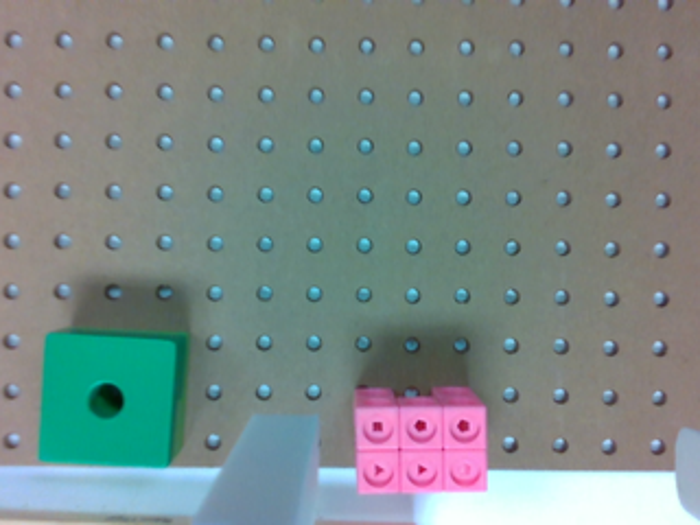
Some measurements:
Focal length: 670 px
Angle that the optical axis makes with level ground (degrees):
89
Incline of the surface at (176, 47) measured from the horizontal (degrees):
0
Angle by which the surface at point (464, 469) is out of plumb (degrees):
81
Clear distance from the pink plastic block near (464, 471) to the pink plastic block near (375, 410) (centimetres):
2.2
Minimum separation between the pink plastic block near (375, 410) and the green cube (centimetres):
8.2
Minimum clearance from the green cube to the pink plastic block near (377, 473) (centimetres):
8.5
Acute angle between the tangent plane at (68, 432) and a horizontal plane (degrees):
2
